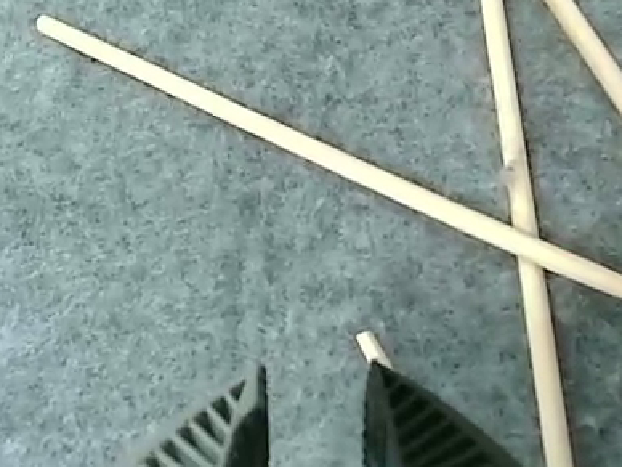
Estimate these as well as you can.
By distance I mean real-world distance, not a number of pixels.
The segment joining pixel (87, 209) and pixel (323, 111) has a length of 0.072 metres.
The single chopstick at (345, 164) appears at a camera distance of 0.187 metres.
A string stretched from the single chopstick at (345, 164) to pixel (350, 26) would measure 0.042 metres.
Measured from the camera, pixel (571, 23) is 0.184 metres away.
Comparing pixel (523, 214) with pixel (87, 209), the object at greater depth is pixel (87, 209).
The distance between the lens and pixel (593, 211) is 0.173 metres.
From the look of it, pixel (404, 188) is 0.180 metres from the camera.
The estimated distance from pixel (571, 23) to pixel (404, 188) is 0.059 metres.
